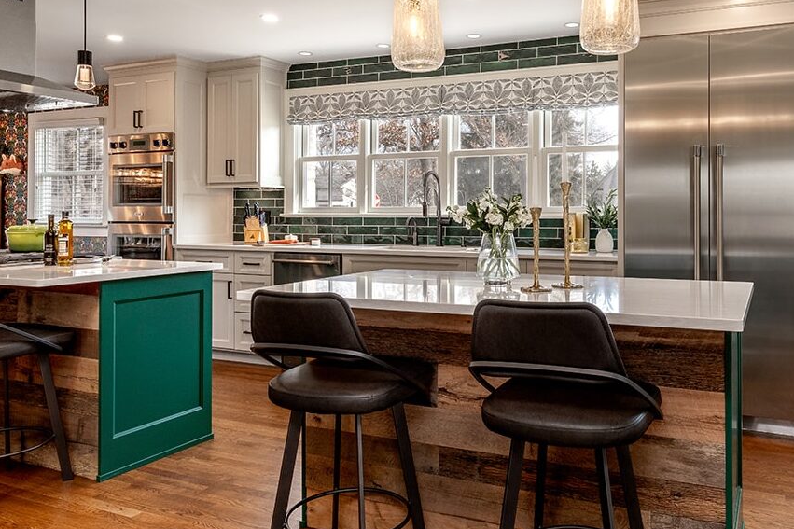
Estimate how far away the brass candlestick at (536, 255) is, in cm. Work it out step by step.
Edges: (536, 206), (535, 293)
Actual size ~ 28.9 cm
Apparent size = sqrt((536 - 535)**2 + (293 - 206)**2) = 87 px
Focal length ~ 770 px
Distance = focal length * actual size / apparent size = 770 * 28.9 / 87 = 255.8 cm
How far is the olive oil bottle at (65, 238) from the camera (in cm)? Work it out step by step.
Edges: (65, 210), (64, 265)
Actual size ~ 26.3 cm
Apparent size = sqrt((65 - 64)**2 + (265 - 210)**2) = 55 px
Distance = focal length * actual size / apparent size = 770 * 26.3 / 55 = 368.2 cm
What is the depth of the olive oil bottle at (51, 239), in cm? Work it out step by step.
Edges: (51, 213), (50, 265)
Actual size ~ 25.1 cm
Apparent size = sqrt((51 - 50)**2 + (265 - 213)**2) = 52 px
Distance = focal length * actual size / apparent size = 770 * 25.1 / 52 = 371.7 cm
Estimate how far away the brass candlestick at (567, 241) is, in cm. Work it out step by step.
Edges: (561, 182), (572, 290)
Actual size ~ 36.6 cm
Apparent size = sqrt((572 - 561)**2 + (290 - 182)**2) = 109 px
Distance = focal length * actual size / apparent size = 770 * 36.6 / 109 = 258.6 cm
